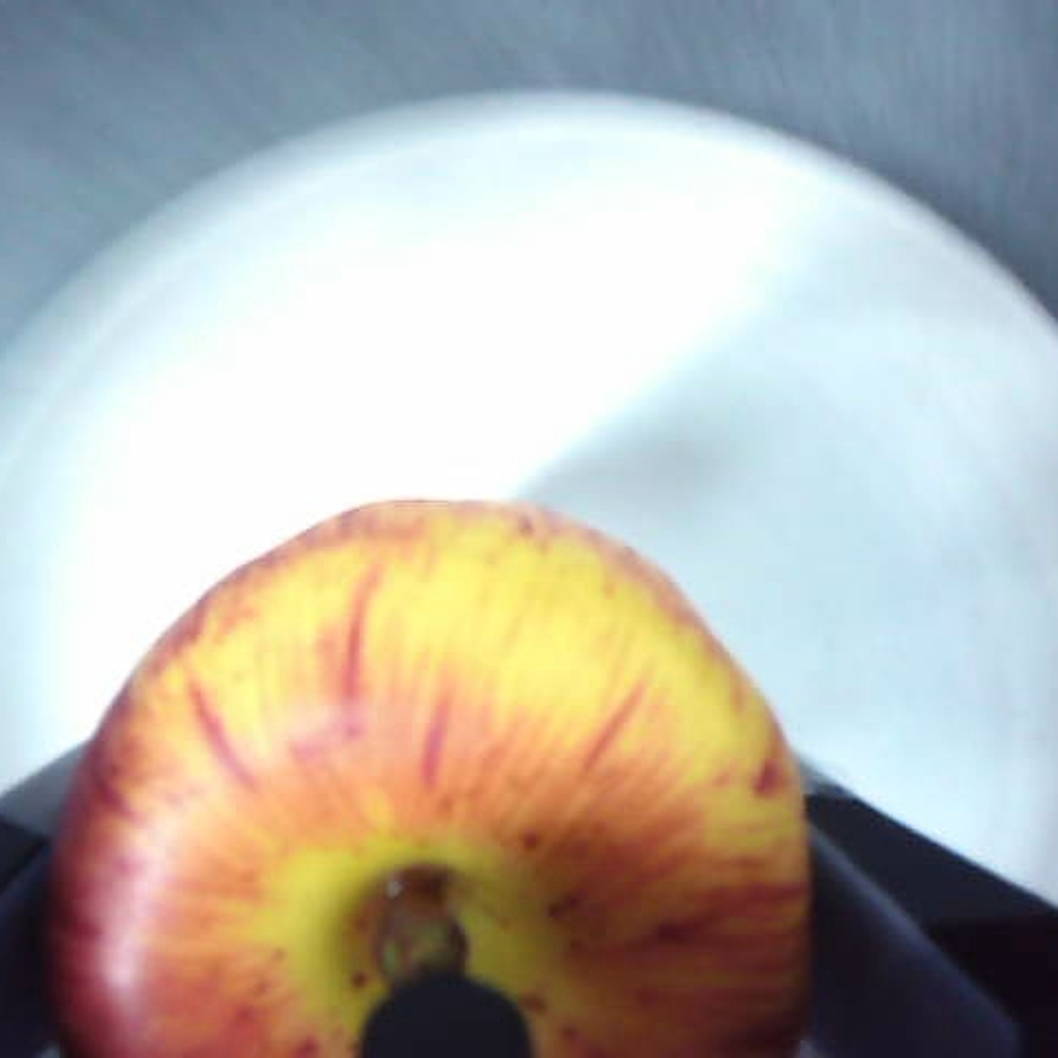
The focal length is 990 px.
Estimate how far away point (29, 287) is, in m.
0.191
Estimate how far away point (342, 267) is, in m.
0.181
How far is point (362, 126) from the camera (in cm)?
18.3
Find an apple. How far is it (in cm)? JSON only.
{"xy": [444, 739], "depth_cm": 8.9}
